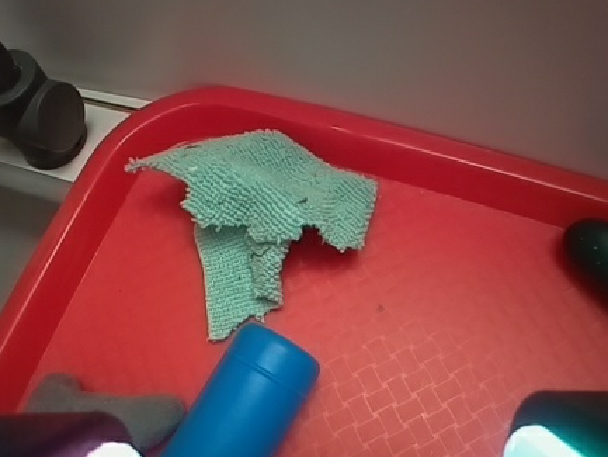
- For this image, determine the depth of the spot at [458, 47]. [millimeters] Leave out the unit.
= 177
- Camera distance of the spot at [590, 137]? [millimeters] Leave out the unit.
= 189
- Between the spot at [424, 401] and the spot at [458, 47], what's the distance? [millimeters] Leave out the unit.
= 135
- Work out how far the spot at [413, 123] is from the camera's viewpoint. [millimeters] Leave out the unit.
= 213
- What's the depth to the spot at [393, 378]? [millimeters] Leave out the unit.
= 178
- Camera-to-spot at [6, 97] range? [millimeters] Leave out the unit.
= 204
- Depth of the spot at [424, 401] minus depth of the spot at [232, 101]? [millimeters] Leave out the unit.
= -48
